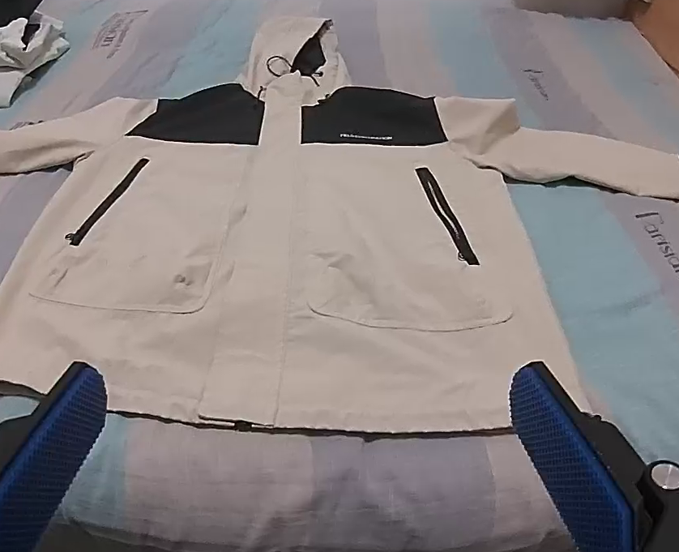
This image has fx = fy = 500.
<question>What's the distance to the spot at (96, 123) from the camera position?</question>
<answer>About 69 centimetres.</answer>
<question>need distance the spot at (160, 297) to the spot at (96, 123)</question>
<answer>About 40 centimetres.</answer>
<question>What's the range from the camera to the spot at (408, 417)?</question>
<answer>About 38 centimetres.</answer>
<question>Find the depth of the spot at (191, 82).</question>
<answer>About 87 centimetres.</answer>
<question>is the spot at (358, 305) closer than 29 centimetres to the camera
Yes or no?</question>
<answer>No.</answer>
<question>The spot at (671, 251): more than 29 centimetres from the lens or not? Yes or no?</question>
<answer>Yes.</answer>
